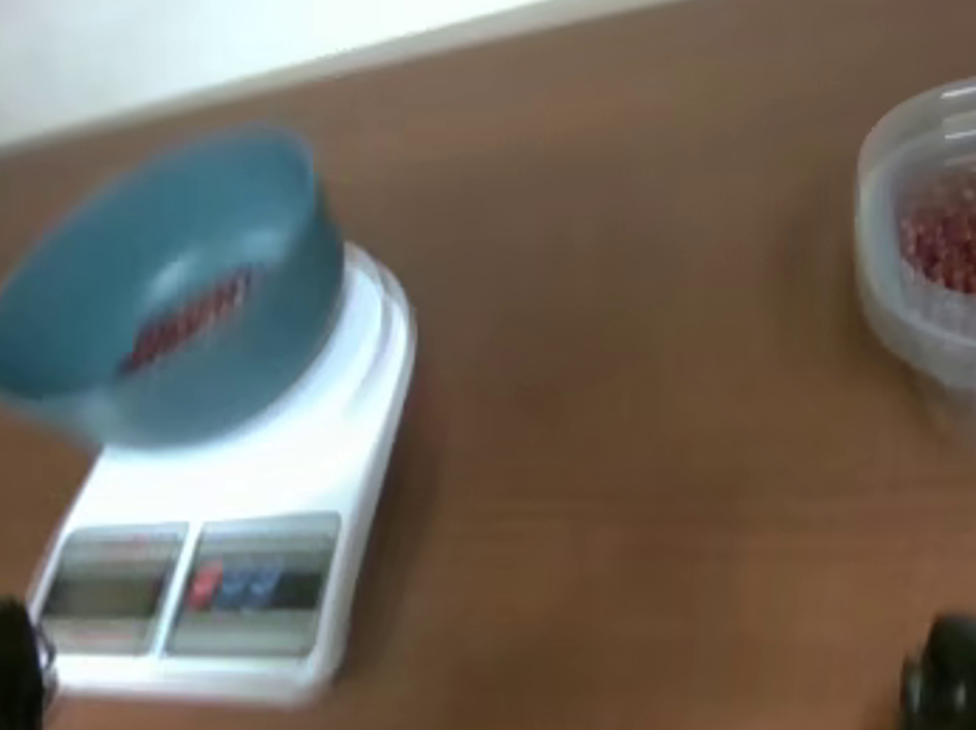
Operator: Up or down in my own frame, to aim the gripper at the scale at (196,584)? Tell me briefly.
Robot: It's down.
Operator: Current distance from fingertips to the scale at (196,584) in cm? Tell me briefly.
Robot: Close to 30.6 cm.
